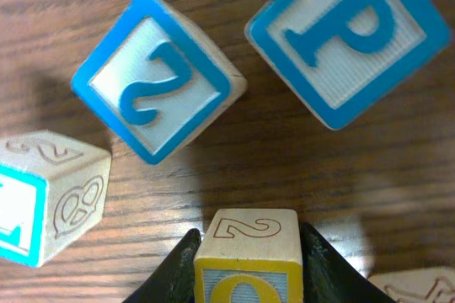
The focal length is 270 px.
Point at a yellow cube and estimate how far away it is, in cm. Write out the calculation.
Location: (248, 256)
Opposite edges: (195, 255), (301, 255)
Size in the image = 301 - 195 = 106 px
Real size ~ 2.9 cm
Distance from the camera = focal length * real size / size in the image = 270 * 2.9 / 106 = 7.4 cm
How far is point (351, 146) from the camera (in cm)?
9.0
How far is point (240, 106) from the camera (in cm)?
9.2
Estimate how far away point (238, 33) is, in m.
0.086
